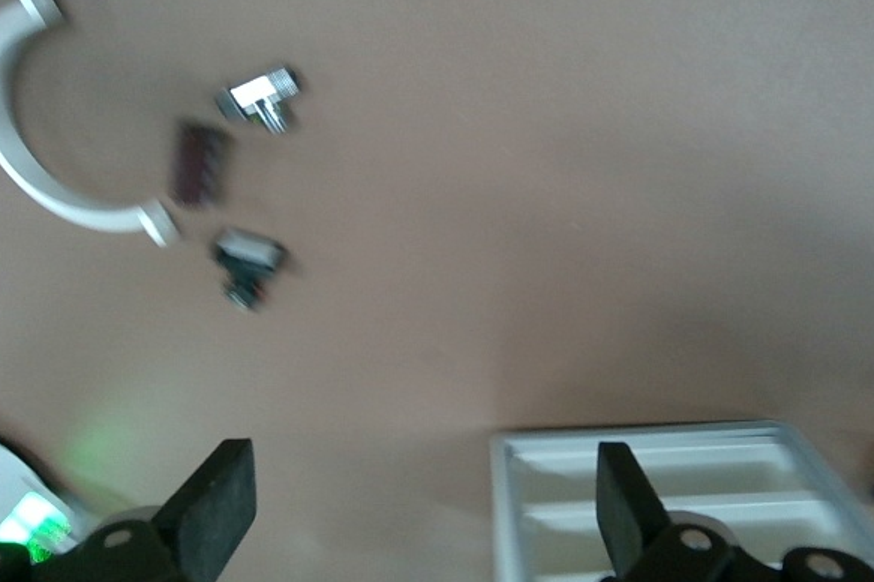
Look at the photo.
What's the fingertip-to-target distance if the target is the white curved plastic clip in centimetres? Leave out the unit.
Answer: 43.7
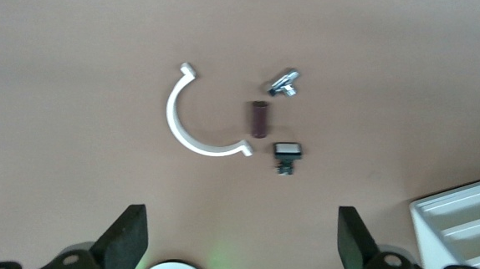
What's the fingertip-to-target distance if the target is the white curved plastic clip in centimetres? Leave out the unit.
Answer: 43.7
